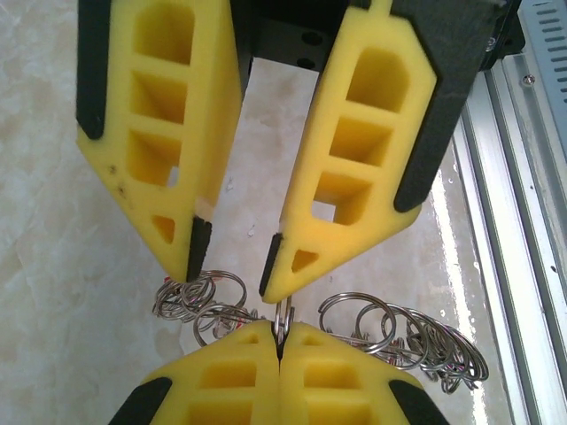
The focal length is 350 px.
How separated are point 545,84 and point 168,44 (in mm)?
382

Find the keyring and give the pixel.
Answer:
(283, 317)

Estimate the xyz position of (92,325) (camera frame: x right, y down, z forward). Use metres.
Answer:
(-0.177, 0.105, 0.330)

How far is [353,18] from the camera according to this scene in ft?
0.20

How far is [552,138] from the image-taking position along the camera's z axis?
31.1 cm

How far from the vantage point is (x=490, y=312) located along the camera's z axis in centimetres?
28.4

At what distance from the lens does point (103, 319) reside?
33.0 cm

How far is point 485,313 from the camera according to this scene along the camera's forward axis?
0.28 metres

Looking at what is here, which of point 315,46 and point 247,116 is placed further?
point 247,116

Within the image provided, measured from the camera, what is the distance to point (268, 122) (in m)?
0.35

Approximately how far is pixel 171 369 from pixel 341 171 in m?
0.05

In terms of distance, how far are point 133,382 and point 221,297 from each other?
110 mm

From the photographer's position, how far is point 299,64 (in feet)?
0.39

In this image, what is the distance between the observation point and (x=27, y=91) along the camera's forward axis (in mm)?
411

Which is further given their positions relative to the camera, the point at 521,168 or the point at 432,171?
the point at 521,168

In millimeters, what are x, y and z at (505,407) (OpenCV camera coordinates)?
(176, 149, 267)

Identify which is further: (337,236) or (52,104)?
(52,104)

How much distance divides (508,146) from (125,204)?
349mm
